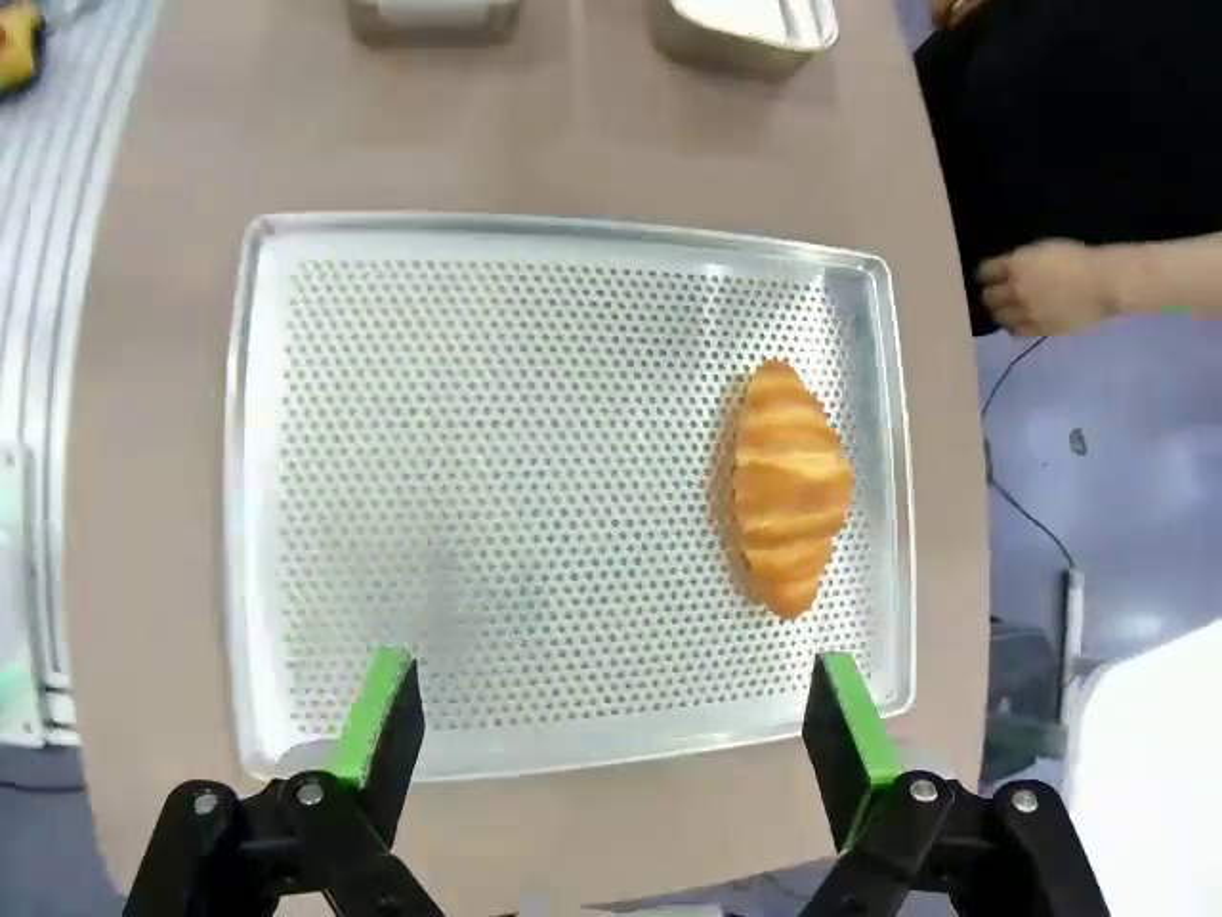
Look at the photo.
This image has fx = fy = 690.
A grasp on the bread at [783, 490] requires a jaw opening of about 6.6 cm.
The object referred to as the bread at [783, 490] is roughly 14.1 cm long.
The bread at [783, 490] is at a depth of 35.7 cm.
